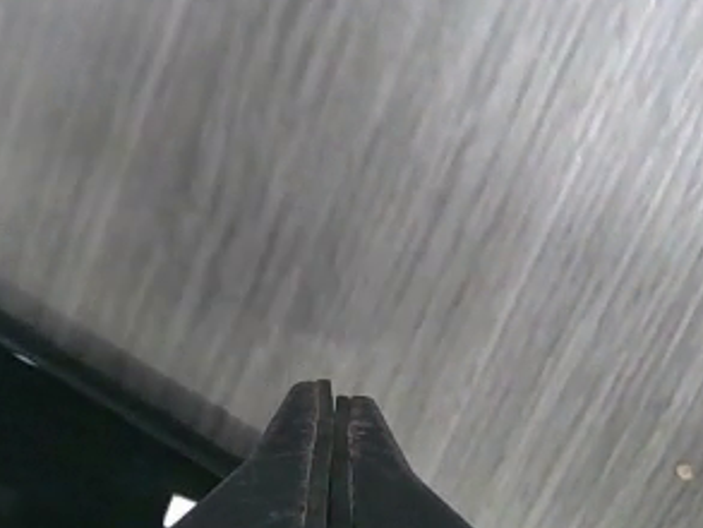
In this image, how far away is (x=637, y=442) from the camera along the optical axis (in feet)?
0.56

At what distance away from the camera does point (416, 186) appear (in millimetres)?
157

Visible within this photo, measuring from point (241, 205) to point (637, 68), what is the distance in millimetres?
68

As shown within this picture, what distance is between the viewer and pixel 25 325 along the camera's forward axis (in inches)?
6.39

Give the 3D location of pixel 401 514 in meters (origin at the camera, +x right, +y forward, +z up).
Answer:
(0.005, 0.093, -0.025)

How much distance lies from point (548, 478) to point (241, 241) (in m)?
0.07

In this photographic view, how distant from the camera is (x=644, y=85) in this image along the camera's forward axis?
6.02 inches

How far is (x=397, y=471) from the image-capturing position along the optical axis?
0.352 ft

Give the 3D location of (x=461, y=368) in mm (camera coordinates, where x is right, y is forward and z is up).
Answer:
(20, 167, -19)

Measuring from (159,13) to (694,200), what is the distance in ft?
0.30

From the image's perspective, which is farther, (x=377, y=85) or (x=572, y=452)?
(x=572, y=452)

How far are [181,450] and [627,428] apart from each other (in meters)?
0.08

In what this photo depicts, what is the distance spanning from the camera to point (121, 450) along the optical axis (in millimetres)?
162

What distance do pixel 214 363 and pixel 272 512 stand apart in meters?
0.07

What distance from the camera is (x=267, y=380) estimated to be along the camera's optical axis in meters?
0.17

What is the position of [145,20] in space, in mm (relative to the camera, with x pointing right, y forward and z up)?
(-32, 149, 38)

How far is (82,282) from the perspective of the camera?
161 mm

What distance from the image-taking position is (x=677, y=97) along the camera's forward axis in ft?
0.50

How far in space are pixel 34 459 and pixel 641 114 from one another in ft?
0.39
